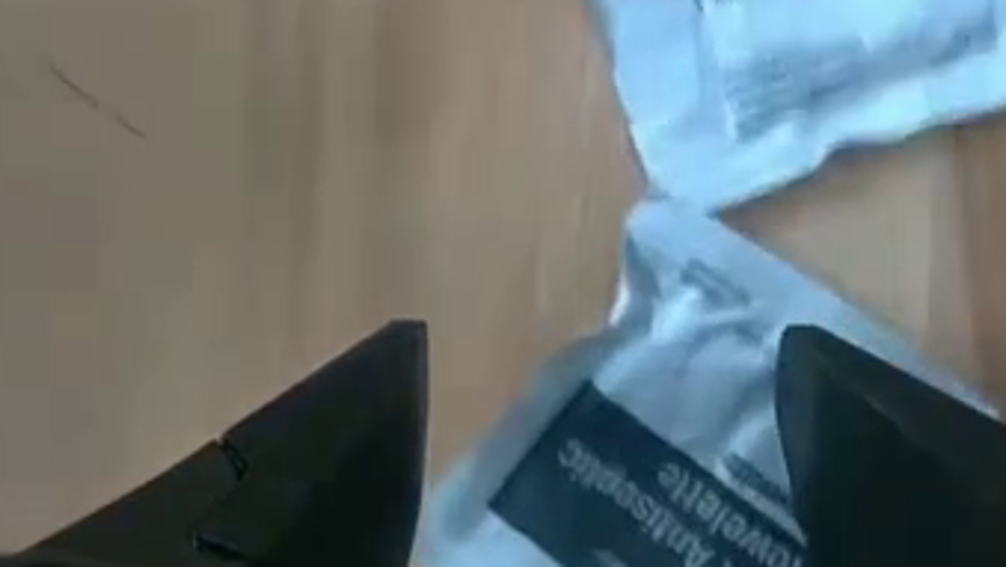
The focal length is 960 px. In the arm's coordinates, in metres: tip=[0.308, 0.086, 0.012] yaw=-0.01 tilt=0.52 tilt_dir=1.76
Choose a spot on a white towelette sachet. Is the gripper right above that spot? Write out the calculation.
White towelette sachet: at (681, 500)
Where the gripper would land: (621, 383)
Gap right in the picture: about 0.006 m
Gap up in the picture: about -0.014 m
Picture right, in the arm's axes = (cos(yaw), sin(yaw)) = (cos(-0.01), sin(-0.01)) = (1.000, -0.010)
Picture up, in the arm's axes = (-sin(yaw), cos(yaw)) = (0.010, 1.000)
Move = gap right * picture right + gap up * picture up = 0.006 * (1.000, -0.010) + (-0.014) * (0.010, 1.000) = (0.006, -0.014) m
New position = tip + move = (0.308, 0.086) + (0.006, -0.014) = (0.314, 0.072) m
Distance to move = sqrt(0.006^2 + (-0.014)^2) = 0.015 m
Lined up (within 0.02 m)? 0.015 < 0.02, so yes
